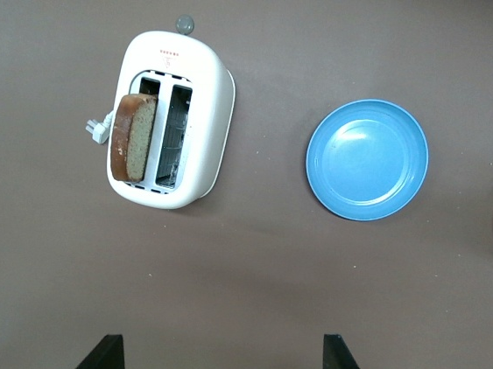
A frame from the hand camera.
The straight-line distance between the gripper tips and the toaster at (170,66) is 35.5cm.
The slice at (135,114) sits 36.9cm from the camera.
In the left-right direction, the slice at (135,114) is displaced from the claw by 11.1cm left.
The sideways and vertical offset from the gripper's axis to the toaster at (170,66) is 8.3cm left and 22.0cm up.
